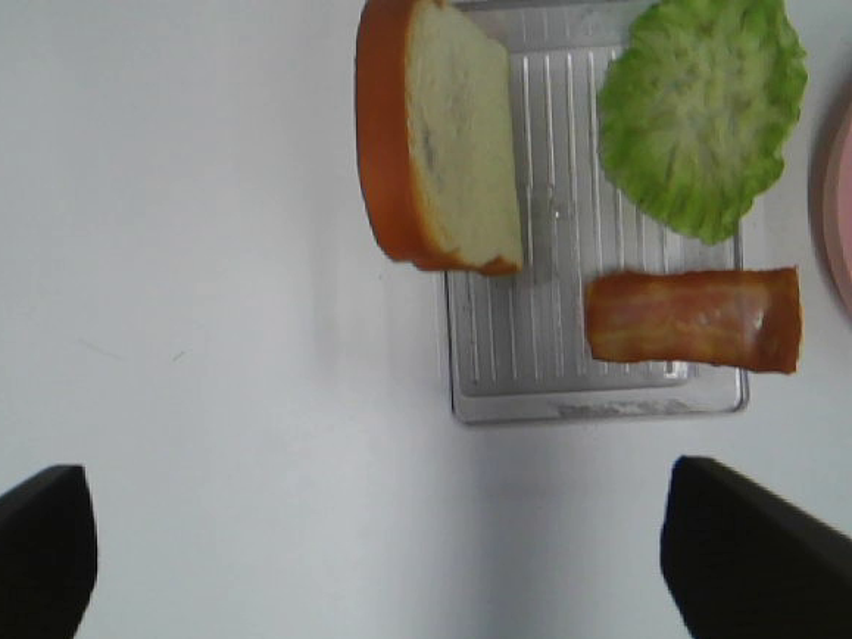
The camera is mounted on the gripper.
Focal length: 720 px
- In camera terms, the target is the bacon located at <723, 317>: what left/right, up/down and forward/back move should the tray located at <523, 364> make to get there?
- right 0.083 meters, up 0.024 meters and back 0.042 meters
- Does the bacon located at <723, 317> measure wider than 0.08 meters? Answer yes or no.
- no
